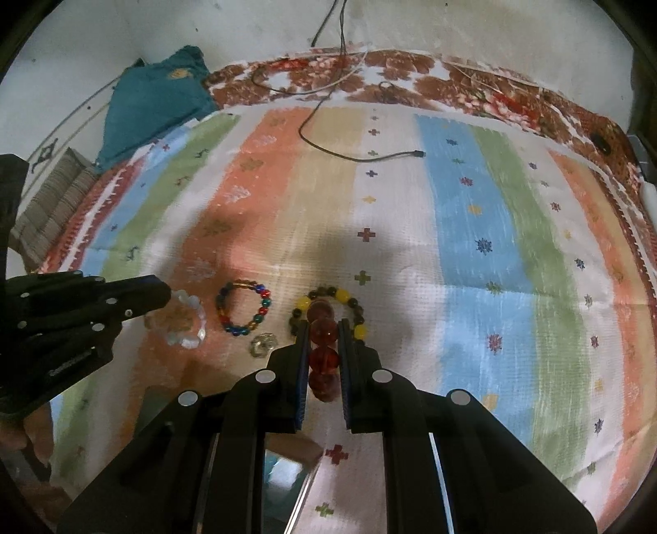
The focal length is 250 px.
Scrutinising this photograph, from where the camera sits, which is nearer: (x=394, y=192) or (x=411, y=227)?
(x=411, y=227)

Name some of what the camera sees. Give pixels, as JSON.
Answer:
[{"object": "clear white bead bracelet", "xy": [193, 325]}, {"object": "multicolour bead bracelet", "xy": [244, 308]}, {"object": "yellow-and-black bead bracelet", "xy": [353, 304]}]

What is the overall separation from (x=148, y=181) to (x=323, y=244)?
1.381 feet

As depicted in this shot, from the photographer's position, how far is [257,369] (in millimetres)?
219

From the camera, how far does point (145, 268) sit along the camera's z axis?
287mm

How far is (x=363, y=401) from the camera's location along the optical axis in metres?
0.07

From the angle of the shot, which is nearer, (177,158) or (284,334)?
(284,334)

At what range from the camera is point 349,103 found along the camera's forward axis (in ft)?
1.53

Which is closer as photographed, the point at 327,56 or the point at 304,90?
the point at 304,90

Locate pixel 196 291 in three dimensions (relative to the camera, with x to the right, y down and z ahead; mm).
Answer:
(-152, 25, 264)

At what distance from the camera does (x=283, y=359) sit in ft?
0.29

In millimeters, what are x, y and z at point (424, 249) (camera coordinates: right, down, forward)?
(106, -22, 263)

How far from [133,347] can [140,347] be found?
0.042 feet

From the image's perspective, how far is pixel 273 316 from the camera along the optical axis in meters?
0.24

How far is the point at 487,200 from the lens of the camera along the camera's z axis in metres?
0.29

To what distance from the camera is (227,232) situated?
30.4 cm

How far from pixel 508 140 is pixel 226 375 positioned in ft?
2.08
